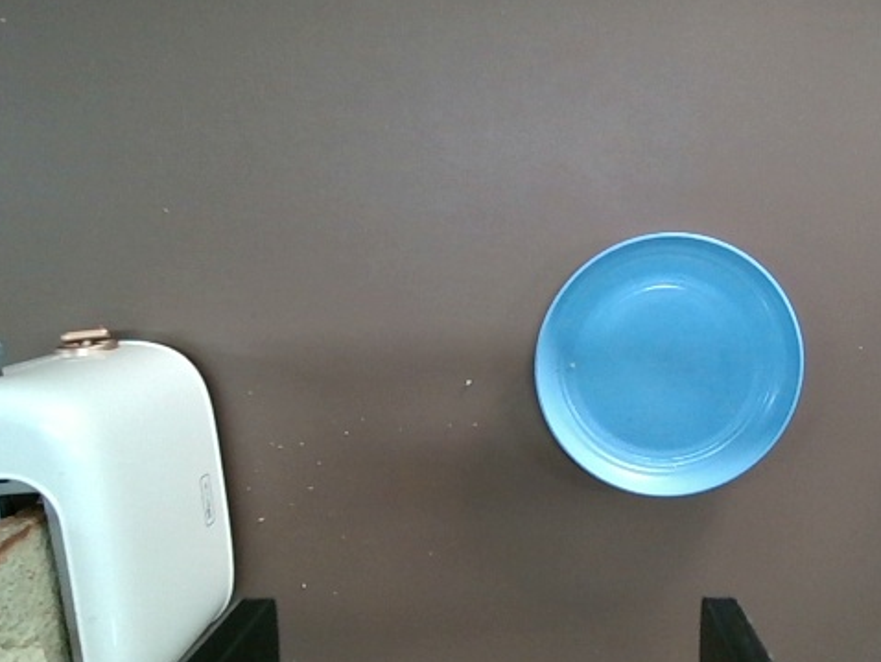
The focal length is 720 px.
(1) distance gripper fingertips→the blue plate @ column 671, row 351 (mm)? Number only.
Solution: 396
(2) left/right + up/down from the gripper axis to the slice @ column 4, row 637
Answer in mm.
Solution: 264 left, 108 down
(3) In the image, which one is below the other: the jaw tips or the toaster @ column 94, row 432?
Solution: the jaw tips
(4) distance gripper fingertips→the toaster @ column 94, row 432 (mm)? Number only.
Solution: 338
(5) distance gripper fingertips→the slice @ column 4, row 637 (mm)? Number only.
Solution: 343
